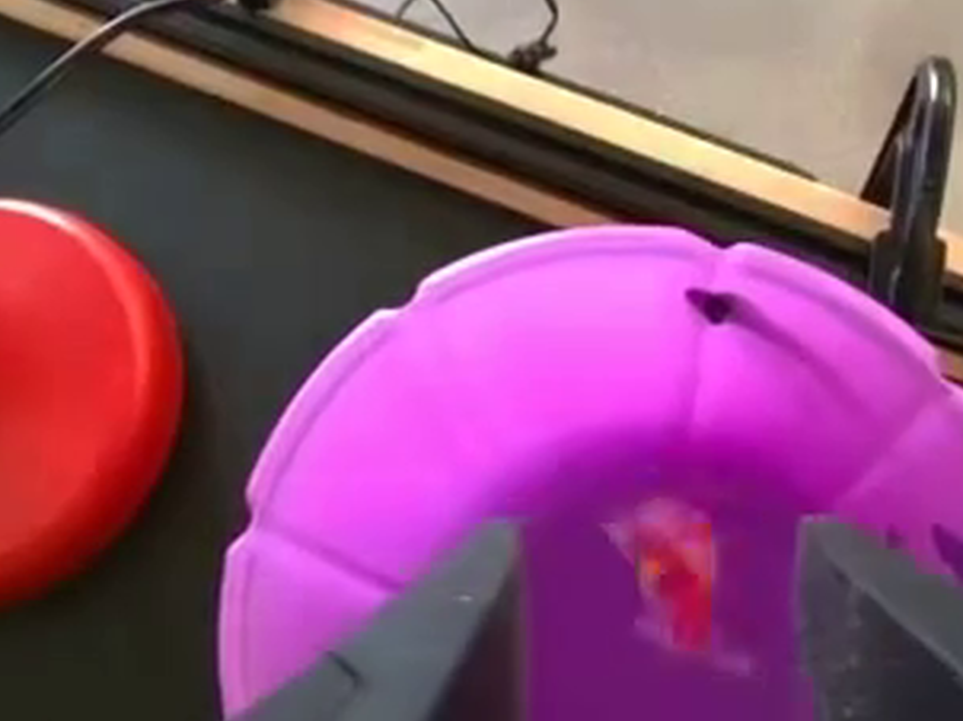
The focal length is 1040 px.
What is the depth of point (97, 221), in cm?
40.1
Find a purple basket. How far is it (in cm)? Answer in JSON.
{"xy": [623, 448], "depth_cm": 33.7}
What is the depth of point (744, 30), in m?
1.438
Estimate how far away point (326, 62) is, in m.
0.402
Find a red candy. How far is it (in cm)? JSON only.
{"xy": [661, 575], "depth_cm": 33.8}
